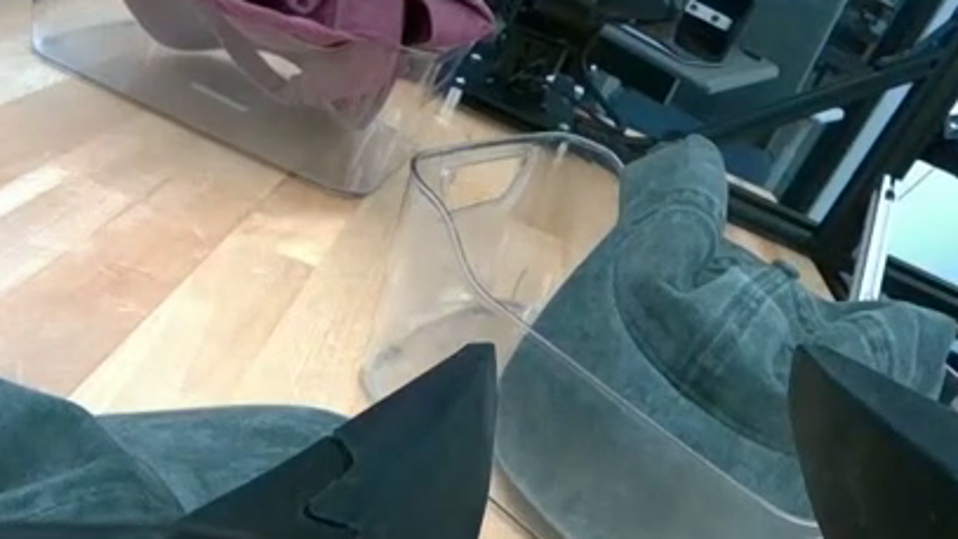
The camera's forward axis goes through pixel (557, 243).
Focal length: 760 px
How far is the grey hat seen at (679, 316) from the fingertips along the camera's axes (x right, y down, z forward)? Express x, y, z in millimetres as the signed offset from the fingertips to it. (42, 13, 223)
